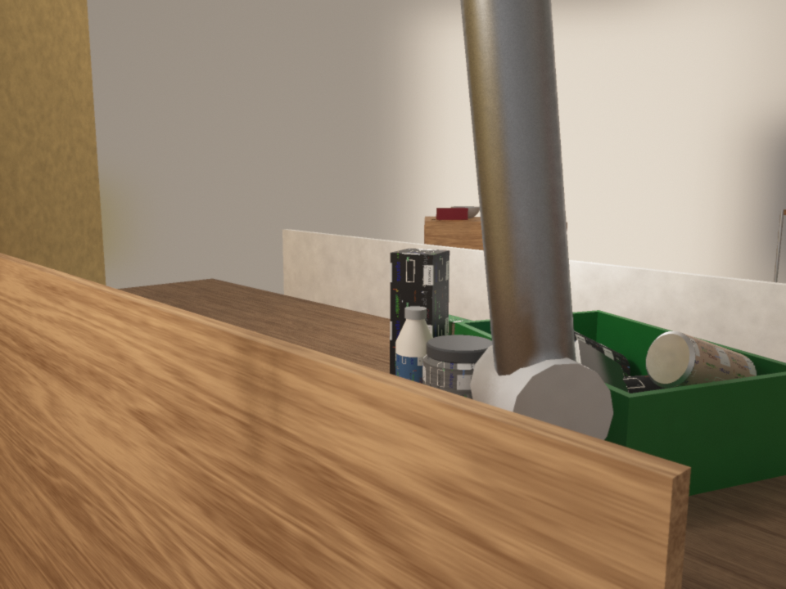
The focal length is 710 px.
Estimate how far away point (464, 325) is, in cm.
103.2
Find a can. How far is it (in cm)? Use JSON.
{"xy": [693, 361], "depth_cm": 78.1}
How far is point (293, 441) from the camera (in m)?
0.61
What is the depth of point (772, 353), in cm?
130.6
